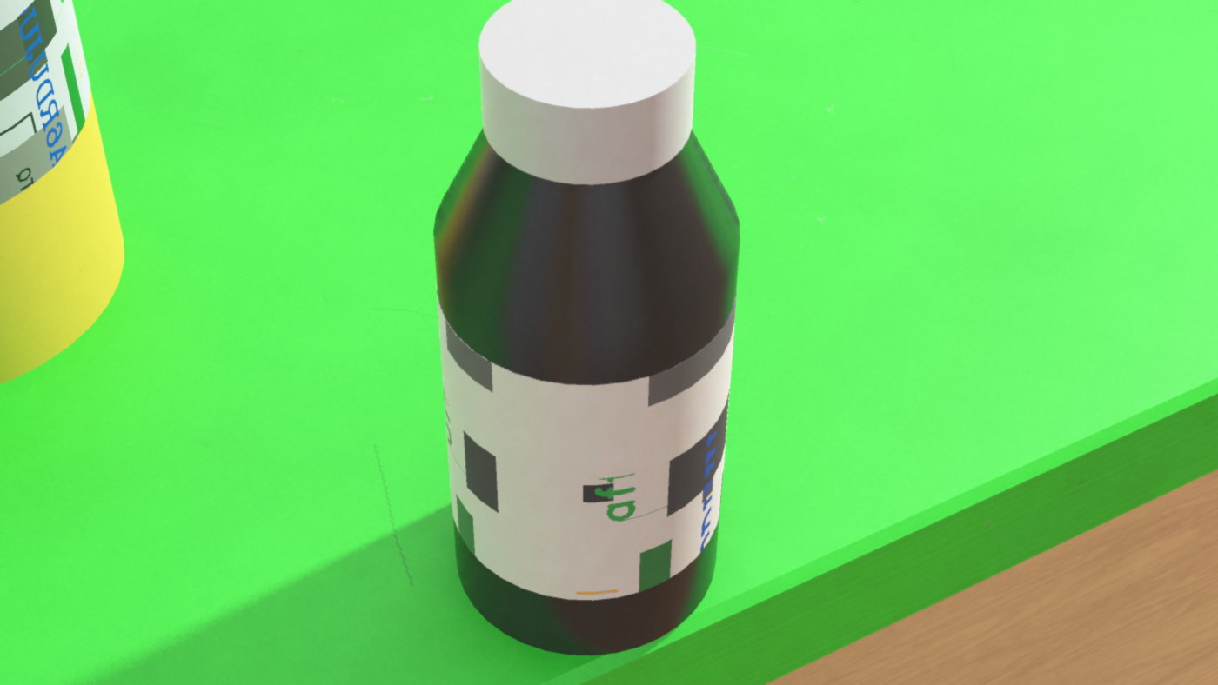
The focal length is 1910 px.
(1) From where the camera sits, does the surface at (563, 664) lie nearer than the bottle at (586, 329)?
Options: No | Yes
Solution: No
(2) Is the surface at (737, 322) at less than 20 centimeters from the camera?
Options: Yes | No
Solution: No
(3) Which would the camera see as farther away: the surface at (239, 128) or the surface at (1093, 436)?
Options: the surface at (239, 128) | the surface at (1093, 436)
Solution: the surface at (239, 128)
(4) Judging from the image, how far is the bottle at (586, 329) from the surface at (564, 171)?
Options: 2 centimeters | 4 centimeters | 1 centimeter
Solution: 2 centimeters
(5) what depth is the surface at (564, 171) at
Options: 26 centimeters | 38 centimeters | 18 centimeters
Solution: 26 centimeters
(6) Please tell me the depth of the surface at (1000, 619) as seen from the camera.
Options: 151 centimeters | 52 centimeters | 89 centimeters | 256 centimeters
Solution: 151 centimeters
